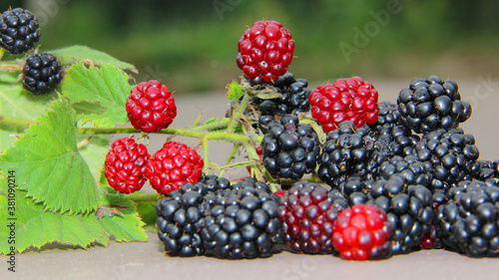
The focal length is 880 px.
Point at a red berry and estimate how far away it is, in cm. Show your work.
Position in the image: (308, 217)
Edges: (304, 181), (312, 253)
Apparent span = √((312 − 304)² + (253 − 181)²) = 72 px
True span ≈ 2.0 cm
Distance = focal length × true span ÷ apparent span = 880 × 2.0 ÷ 72 = 24.4 cm
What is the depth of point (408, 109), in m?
0.271
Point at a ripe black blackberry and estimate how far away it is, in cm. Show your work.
Position in the image: (241, 222)
Edges: (203, 236), (276, 210)
Apparent span = √((276 − 203)² + (236 − 210)²) = 77 px
True span ≈ 2.2 cm
Distance = focal length × true span ÷ apparent span = 880 × 2.2 ÷ 77 = 25.1 cm
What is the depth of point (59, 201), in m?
0.271
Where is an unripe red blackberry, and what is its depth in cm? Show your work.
Position in the image: (344, 103)
Edges: (311, 106), (377, 100)
Apparent span = √((377 − 311)² + (106 − 100)²) = 66 px
True span ≈ 2.0 cm
Distance = focal length × true span ÷ apparent span = 880 × 2.0 ÷ 66 = 26.7 cm
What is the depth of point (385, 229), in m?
0.239
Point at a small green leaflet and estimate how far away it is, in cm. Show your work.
Position in the image: (88, 57)
Edges: (48, 51), (134, 66)
Apparent span = √((134 − 48)² + (66 − 51)²) = 87 px
True span ≈ 3.3 cm
Distance = focal length × true span ÷ apparent span = 880 × 3.3 ÷ 87 = 33.4 cm
